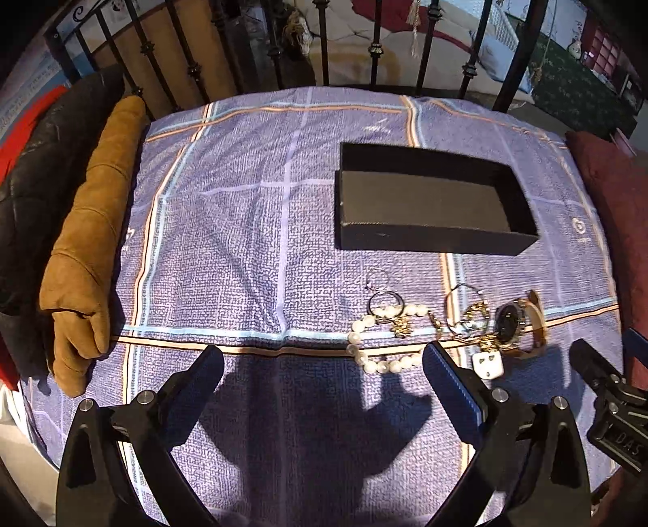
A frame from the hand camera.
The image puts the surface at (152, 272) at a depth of 8.4 inches.
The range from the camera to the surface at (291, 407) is 6.5 inches.
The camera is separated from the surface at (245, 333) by 7.4 inches.
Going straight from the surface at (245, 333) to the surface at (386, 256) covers 5.4 inches.
